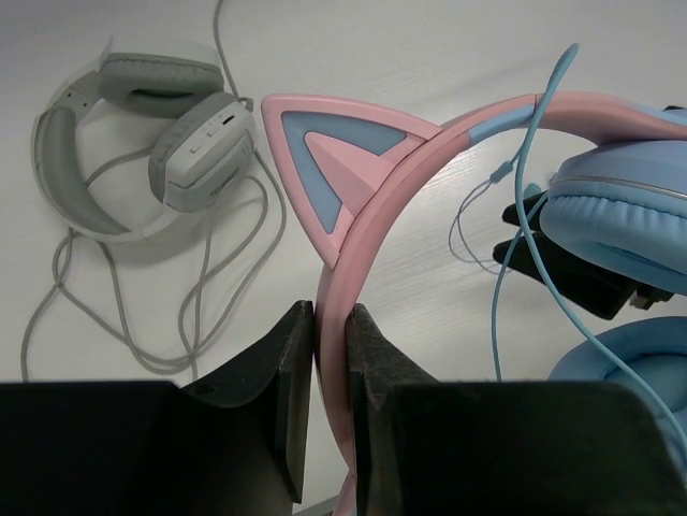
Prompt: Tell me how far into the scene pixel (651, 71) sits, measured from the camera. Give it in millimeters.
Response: About 471 mm

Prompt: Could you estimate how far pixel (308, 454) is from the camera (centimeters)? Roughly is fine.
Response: About 41 cm

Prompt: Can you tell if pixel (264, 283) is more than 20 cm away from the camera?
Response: Yes

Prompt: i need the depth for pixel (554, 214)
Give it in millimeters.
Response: About 152 mm

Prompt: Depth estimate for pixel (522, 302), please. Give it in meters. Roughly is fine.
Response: About 0.43 m

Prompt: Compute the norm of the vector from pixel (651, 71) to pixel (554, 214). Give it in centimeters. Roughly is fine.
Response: About 46 cm

